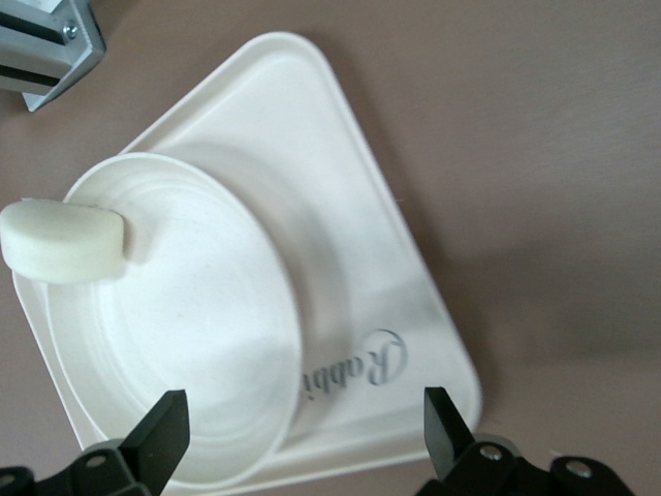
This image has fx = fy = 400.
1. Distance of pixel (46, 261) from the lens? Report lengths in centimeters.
Looks like 22.9 centimeters.
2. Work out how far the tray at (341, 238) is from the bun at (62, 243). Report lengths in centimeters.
Around 16.3 centimeters.
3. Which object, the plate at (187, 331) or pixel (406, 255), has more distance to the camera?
It's the plate at (187, 331).
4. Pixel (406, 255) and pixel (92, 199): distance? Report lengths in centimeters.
They're about 20.1 centimeters apart.
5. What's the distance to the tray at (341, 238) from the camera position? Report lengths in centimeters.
About 20.6 centimeters.
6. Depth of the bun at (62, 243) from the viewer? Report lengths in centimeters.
I'd estimate 23.0 centimeters.
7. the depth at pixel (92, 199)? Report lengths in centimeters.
Estimated at 25.3 centimeters.
